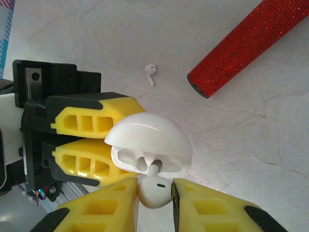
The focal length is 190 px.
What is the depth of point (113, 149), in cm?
11.4
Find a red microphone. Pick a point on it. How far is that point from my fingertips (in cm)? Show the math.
Where the fingertips would meet: pixel (155, 187), depth: about 9.3 cm
Red microphone: pixel (241, 45), depth: about 18.9 cm
Forward = object depth - fingertip depth = 18.9 - 9.3 = 9.6 cm
Right of the fingertips: about 8.8 cm
Down from the fingertips: about -10.6 cm
Distance = sqrt(forward^2 + right^2 + down^2) = sqrt(9.6^2 + 8.8^2 + (-10.6)^2) = 16.8 cm
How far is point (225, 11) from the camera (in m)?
0.23
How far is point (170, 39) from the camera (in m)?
0.27
